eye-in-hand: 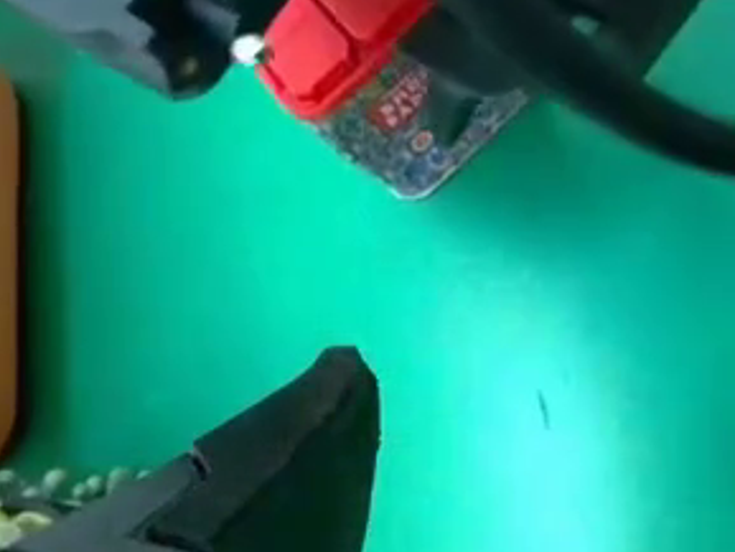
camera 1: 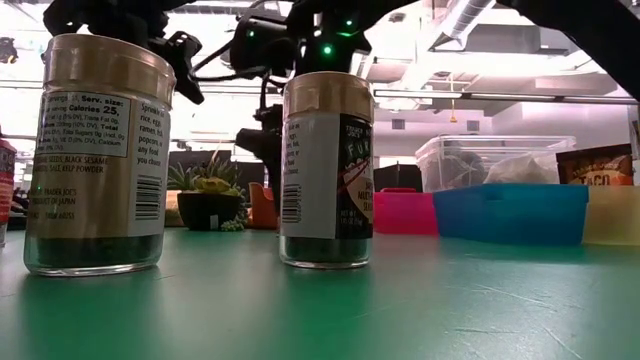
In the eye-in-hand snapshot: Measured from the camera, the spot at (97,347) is 34 centimetres away.
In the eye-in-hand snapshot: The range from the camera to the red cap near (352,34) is 21 centimetres.
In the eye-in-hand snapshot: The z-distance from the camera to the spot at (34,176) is 38 centimetres.
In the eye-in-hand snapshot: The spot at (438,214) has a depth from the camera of 29 centimetres.
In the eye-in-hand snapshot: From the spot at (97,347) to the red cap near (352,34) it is 19 centimetres.
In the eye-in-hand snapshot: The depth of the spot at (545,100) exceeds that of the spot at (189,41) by 14 centimetres.
